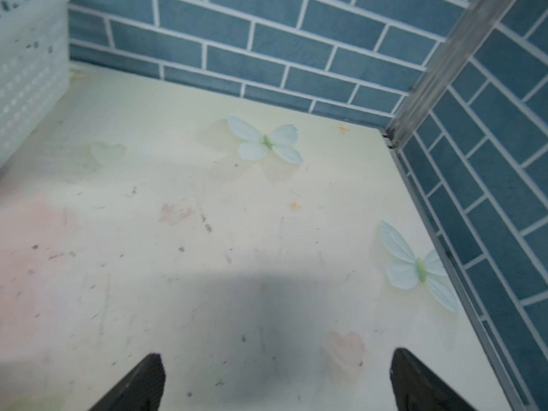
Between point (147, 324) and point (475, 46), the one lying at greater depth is point (475, 46).
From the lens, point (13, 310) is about 16.7 cm away.
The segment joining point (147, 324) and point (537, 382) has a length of 41.4 cm.
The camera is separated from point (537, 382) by 27.0 cm.
